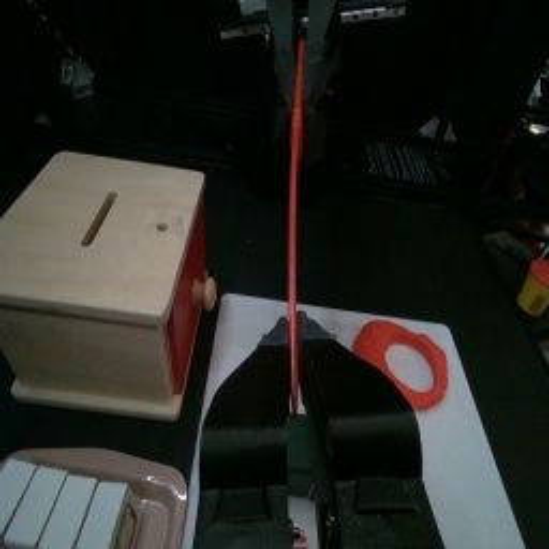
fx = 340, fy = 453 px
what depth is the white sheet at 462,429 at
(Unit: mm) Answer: ~362 mm
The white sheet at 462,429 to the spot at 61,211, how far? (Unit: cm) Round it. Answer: ~44 cm
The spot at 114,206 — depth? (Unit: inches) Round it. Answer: ~13 in
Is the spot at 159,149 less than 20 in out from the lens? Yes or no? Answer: no
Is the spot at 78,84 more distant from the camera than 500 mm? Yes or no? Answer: yes
